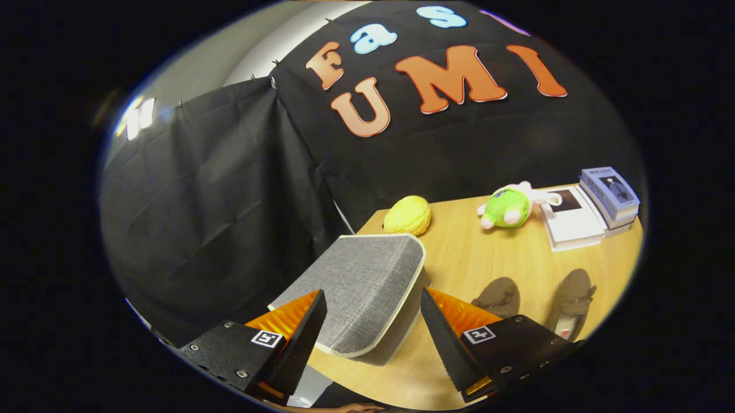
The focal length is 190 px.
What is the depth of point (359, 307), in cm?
21.1
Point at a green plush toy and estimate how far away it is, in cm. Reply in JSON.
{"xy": [508, 207], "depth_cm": 34.7}
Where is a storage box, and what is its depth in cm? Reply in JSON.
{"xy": [356, 287], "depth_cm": 24.8}
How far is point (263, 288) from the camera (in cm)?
78.2
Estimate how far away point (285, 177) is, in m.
0.907
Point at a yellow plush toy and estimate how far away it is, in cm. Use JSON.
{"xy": [407, 215], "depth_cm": 55.5}
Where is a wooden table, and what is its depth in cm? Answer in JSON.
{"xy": [488, 258], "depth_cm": 36.2}
